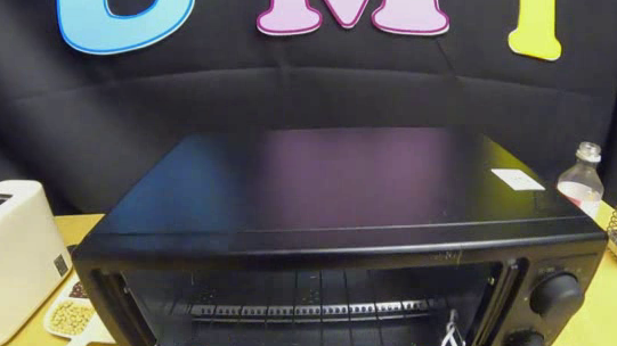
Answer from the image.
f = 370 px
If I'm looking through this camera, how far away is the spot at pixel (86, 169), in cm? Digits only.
72.1
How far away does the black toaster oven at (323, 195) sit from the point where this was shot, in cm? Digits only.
23.6
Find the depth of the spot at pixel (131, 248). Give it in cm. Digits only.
18.4
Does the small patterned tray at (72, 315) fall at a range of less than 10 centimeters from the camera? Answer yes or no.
no
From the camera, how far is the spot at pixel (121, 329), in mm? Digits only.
203
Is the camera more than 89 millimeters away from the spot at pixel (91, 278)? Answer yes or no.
yes
